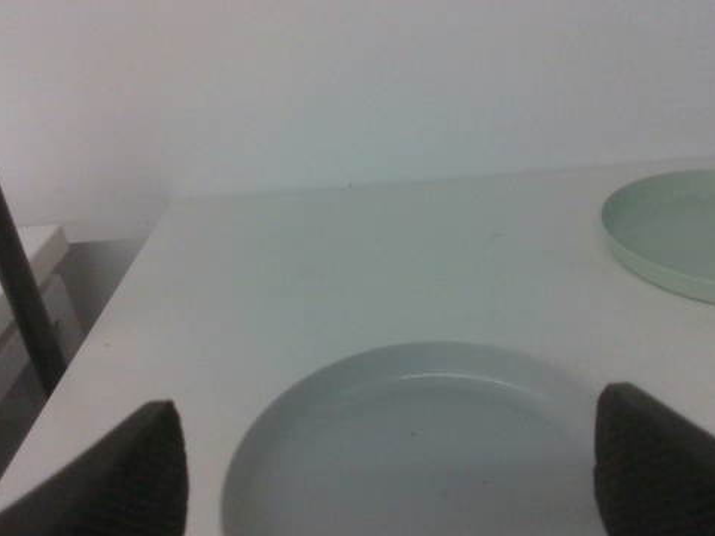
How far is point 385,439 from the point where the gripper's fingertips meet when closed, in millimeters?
227

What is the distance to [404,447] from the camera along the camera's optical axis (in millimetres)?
331

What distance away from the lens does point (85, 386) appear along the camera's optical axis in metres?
0.409

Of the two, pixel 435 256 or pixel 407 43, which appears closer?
pixel 435 256

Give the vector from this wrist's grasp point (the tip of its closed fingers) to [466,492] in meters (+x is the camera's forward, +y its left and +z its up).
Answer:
(0.184, -0.041, -0.072)

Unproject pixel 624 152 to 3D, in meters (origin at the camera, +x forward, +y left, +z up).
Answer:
(0.626, -0.251, 0.108)

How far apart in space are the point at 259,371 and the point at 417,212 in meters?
0.241

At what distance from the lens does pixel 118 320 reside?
0.472m

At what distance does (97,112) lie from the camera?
60.0 cm

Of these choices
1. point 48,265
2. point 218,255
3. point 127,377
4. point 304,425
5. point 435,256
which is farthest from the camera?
point 48,265

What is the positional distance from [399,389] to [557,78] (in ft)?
1.172

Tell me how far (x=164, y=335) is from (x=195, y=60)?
10.06 inches

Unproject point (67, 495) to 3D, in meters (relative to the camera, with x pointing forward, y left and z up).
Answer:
(0.085, 0.036, -0.028)

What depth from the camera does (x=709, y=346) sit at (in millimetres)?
377

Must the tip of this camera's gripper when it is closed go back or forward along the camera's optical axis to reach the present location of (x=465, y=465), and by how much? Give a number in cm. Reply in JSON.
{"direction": "forward", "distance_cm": 19.8}

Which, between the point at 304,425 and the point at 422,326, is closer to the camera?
the point at 304,425

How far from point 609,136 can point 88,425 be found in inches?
19.58

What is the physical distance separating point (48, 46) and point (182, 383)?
0.342 meters

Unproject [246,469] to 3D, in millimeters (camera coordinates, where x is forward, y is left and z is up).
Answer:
(320, 52, -95)

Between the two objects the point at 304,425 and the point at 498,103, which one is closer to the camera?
the point at 304,425

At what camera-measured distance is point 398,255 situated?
517 millimetres

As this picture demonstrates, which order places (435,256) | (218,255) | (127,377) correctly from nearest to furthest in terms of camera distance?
(127,377) → (435,256) → (218,255)

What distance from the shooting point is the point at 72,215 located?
2.121ft

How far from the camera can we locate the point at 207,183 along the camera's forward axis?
631 mm

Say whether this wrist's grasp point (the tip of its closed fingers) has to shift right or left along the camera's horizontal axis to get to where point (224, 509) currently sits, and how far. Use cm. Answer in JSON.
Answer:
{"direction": "left", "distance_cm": 6.6}

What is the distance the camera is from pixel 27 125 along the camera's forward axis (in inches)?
23.84

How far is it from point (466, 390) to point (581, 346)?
0.079 meters
